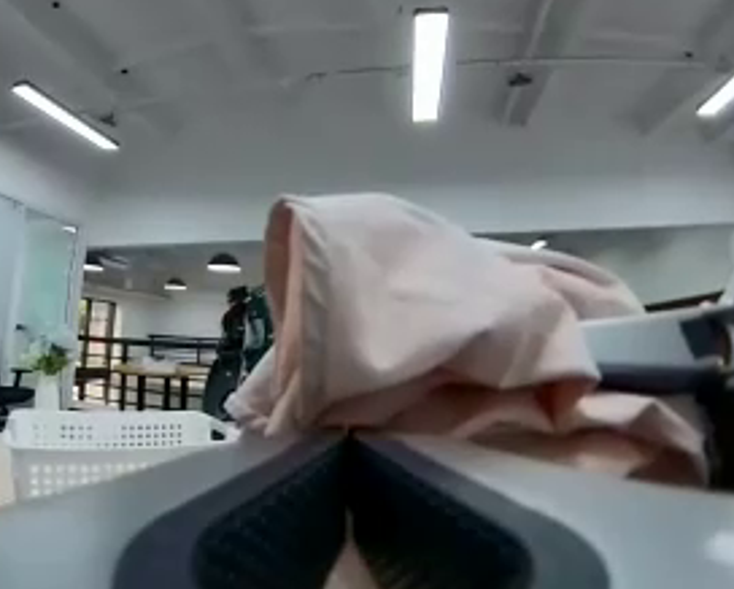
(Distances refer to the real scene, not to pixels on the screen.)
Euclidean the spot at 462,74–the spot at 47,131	4.51 m.
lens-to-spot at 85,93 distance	3.27 m.
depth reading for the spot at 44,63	2.75 m.
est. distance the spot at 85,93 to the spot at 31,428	4.19 m.
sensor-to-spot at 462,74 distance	3.48 m.
